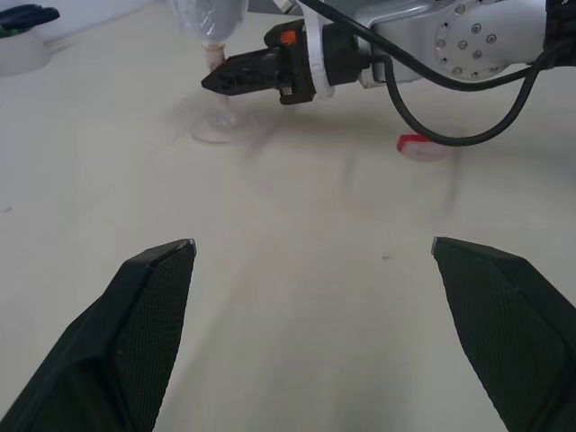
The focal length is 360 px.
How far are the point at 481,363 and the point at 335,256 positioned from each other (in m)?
0.156

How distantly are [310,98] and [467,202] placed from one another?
6.01 inches

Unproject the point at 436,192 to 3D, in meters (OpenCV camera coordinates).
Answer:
(0.121, -0.021, 0.283)

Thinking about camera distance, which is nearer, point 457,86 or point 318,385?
point 318,385

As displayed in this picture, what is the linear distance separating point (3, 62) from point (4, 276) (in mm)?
380

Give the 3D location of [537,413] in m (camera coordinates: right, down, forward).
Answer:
(0.045, 0.035, 0.063)

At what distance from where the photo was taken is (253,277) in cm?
22.2

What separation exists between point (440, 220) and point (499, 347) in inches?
7.95

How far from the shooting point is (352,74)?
27.3cm

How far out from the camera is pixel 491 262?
76 mm

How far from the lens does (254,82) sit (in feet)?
0.965

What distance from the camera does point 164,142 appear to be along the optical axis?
1.109 ft

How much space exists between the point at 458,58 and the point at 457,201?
10.5cm

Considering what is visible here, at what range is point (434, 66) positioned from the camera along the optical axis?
10.04 inches

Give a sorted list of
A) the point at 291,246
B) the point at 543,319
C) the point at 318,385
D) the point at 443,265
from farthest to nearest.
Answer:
the point at 291,246 → the point at 318,385 → the point at 443,265 → the point at 543,319

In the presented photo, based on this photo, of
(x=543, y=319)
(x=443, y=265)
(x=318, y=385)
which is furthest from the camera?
(x=318, y=385)

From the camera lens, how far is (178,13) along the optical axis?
0.268 meters

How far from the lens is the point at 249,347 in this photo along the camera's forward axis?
187 millimetres

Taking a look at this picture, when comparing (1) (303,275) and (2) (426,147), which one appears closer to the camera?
(1) (303,275)

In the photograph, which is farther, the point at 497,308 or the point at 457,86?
the point at 457,86

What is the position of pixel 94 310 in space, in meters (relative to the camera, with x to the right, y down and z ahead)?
(-0.035, 0.017, 0.064)

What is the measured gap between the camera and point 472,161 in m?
0.310

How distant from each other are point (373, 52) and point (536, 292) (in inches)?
9.38
